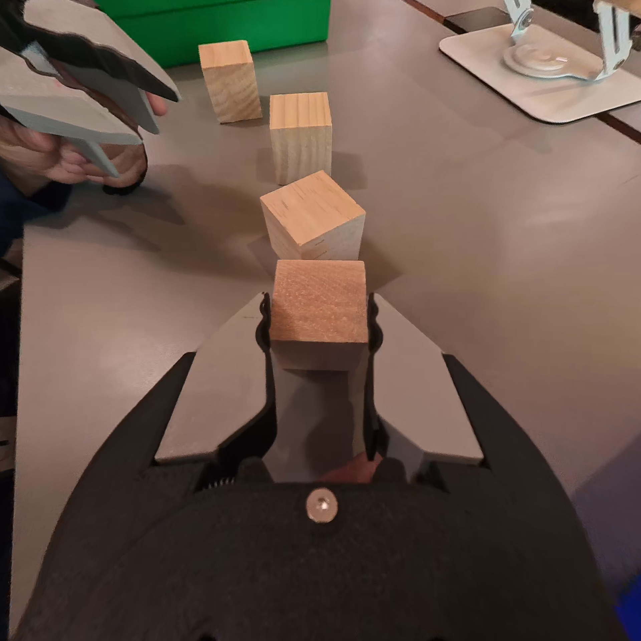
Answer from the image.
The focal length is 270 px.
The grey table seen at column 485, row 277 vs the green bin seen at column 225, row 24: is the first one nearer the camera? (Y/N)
Y.

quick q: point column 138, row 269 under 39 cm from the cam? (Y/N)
Y.

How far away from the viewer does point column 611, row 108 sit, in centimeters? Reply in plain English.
Looking through the camera, point column 611, row 108 is about 29.9 cm away.

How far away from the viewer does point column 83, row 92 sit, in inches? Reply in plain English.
The estimated depth of point column 83, row 92 from the camera is 5.1 in.

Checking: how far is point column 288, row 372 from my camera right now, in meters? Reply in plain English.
The range from the camera to point column 288, row 372 is 0.177 m.

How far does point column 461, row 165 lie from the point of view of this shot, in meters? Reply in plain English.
From where the picture was taken, point column 461, row 165 is about 0.267 m away.

